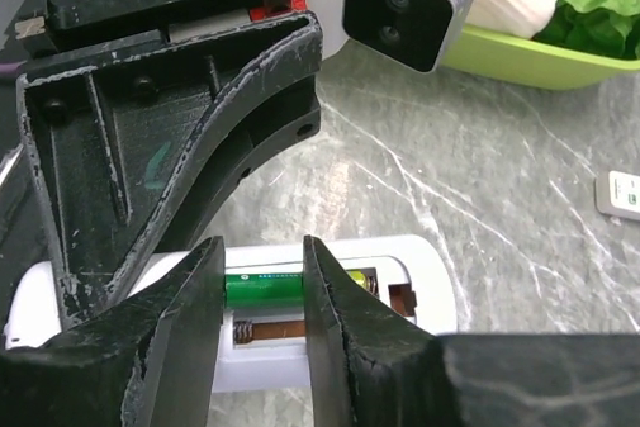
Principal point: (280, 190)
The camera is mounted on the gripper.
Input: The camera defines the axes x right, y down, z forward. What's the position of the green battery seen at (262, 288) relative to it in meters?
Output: (-0.005, 0.029, 0.148)
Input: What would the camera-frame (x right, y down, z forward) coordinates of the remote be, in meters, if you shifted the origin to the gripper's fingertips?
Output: (0.315, -0.013, 0.291)
